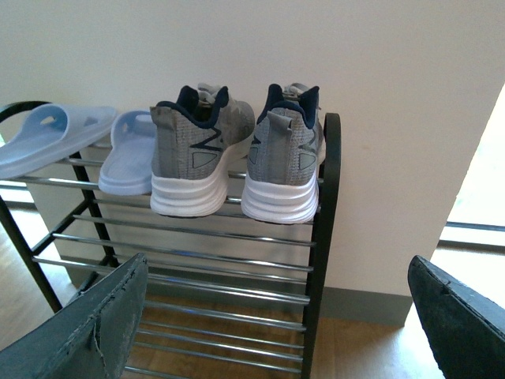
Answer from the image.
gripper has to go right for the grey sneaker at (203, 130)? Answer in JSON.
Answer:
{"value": false}
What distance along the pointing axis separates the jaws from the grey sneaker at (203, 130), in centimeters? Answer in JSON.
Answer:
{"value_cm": 23.1}
